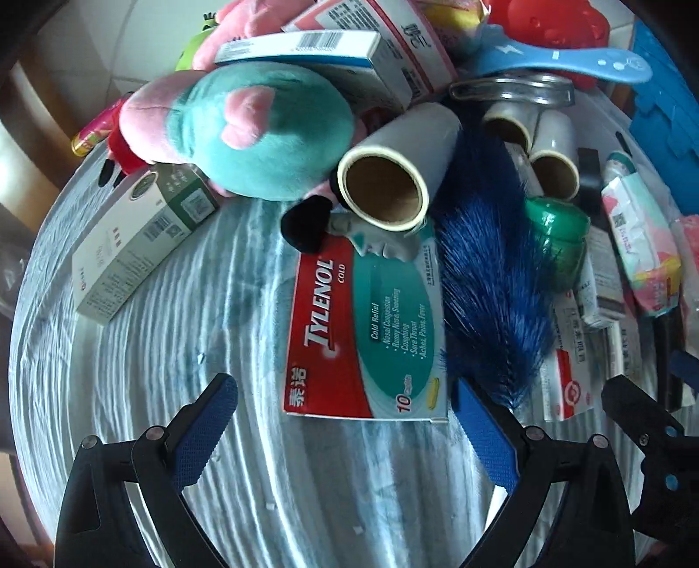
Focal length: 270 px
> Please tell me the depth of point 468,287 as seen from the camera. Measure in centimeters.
The camera is 11.3 cm from point 468,287.
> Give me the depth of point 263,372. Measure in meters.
Approximately 0.130 m.
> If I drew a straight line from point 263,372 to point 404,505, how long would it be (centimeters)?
My estimate is 9.9 cm.
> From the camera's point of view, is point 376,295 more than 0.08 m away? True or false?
true
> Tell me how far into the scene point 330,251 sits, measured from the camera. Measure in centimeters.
Around 13.3 cm.
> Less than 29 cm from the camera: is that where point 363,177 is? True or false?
true
